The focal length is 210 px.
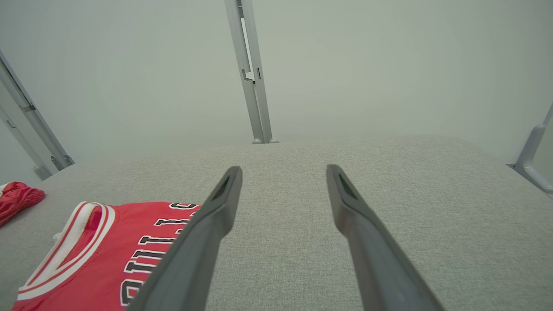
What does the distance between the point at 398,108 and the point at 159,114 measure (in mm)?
897

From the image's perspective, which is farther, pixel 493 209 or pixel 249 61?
pixel 249 61

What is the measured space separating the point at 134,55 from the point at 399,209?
0.921 meters

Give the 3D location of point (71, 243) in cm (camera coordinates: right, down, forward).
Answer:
(-27.6, 12.1, 27.7)

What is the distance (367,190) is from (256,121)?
0.568 m

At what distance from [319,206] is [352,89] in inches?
20.55

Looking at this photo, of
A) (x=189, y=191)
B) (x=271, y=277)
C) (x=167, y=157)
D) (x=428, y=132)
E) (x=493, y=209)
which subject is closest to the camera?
(x=271, y=277)

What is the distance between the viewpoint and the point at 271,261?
249 mm

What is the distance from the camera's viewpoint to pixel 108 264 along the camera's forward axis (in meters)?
0.244

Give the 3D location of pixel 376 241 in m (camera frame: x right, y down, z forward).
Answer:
(0.031, 0.027, 0.066)

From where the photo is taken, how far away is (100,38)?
0.726 m

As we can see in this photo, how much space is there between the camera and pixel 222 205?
0.084 m

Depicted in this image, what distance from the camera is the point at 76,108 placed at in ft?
2.907

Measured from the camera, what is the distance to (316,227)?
28.1 centimetres

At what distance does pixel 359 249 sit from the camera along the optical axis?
0.067 metres

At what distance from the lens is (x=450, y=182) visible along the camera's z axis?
32.6cm

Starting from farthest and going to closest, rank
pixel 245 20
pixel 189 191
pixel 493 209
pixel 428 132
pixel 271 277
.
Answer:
1. pixel 428 132
2. pixel 245 20
3. pixel 189 191
4. pixel 493 209
5. pixel 271 277

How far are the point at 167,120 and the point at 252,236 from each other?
752mm

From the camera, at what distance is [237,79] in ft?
2.449

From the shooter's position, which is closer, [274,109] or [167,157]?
[167,157]

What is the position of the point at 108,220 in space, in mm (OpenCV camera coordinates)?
(-238, 95, 297)

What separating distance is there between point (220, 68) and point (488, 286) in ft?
2.603

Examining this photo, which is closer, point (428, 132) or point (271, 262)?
point (271, 262)
